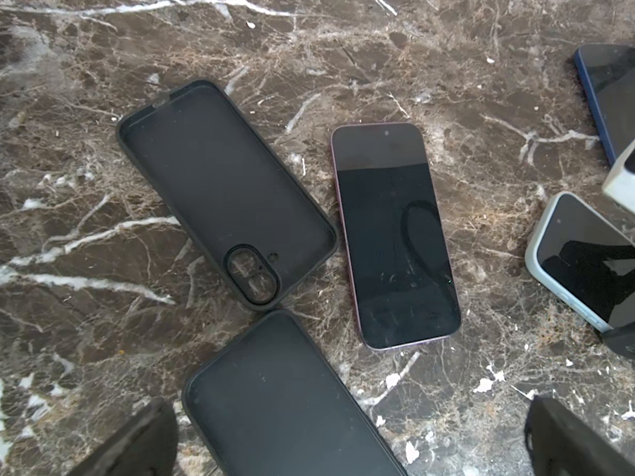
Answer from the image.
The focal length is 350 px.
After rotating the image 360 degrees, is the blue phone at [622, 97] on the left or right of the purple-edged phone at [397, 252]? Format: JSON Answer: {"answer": "right"}
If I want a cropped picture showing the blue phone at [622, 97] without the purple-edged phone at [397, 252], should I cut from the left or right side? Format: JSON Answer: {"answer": "left"}
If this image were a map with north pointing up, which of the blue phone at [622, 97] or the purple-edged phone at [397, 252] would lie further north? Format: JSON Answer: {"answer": "the blue phone"}
